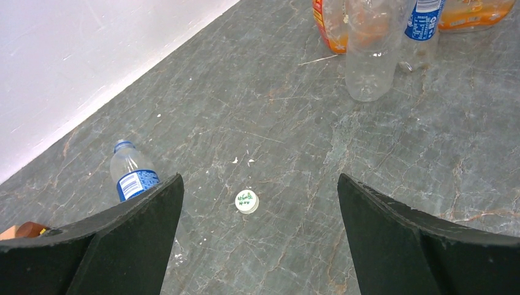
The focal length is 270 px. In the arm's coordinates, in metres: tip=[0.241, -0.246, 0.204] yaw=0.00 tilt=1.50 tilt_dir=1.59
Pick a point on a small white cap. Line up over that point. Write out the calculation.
Small white cap: at (246, 200)
Going straight down, the gripper lands at: (308, 259)
Error right in the picture ≈ -0.072 m
Error up in the picture ≈ 0.074 m
Picture right, in the arm's axes = (cos(yaw), sin(yaw)) = (cos(0.00), sin(0.00)) = (1.000, 0.000)
Picture up, in the arm's axes = (-sin(yaw), cos(yaw)) = (0.000, 1.000)
Move = error right * picture right + error up * picture up = -0.072 * (1.000, 0.000) + 0.074 * (0.000, 1.000) = (-0.072, 0.074) m
New position = tip + move = (0.241, -0.246) + (-0.072, 0.074) = (0.169, -0.172) m
Length of the move = sqrt((-0.072)^2 + 0.074^2) = 0.103 m
Lined up before the move (within 0.02 m)? 0.103 >= 0.02, so no
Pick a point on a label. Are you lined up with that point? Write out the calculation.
Label: at (140, 179)
Going straight down, the gripper lands at: (308, 259)
Error right in the picture ≈ -0.208 m
Error up in the picture ≈ 0.101 m
Picture right, in the arm's axes = (cos(yaw), sin(yaw)) = (cos(0.00), sin(0.00)) = (1.000, 0.000)
Picture up, in the arm's axes = (-sin(yaw), cos(yaw)) = (0.000, 1.000)
Move = error right * picture right + error up * picture up = -0.208 * (1.000, 0.000) + 0.101 * (0.000, 1.000) = (-0.208, 0.101) m
New position = tip + move = (0.241, -0.246) + (-0.208, 0.101) = (0.033, -0.145) m
Length of the move = sqrt((-0.208)^2 + 0.101^2) = 0.231 m
Lined up (within 0.02 m)? 0.231 >= 0.02, so no
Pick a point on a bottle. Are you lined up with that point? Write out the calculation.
Bottle: at (421, 32)
Going straight down, the gripper lands at: (308, 259)
Error right in the picture ≈ 0.179 m
Error up in the picture ≈ 0.238 m
Picture right, in the arm's axes = (cos(yaw), sin(yaw)) = (cos(0.00), sin(0.00)) = (1.000, 0.000)
Picture up, in the arm's axes = (-sin(yaw), cos(yaw)) = (0.000, 1.000)
Move = error right * picture right + error up * picture up = 0.179 * (1.000, 0.000) + 0.238 * (0.000, 1.000) = (0.179, 0.238) m
New position = tip + move = (0.241, -0.246) + (0.179, 0.238) = (0.420, -0.008) m
Length of the move = sqrt(0.179^2 + 0.238^2) = 0.298 m
Lined up (within 0.02 m)? 0.298 >= 0.02, so no
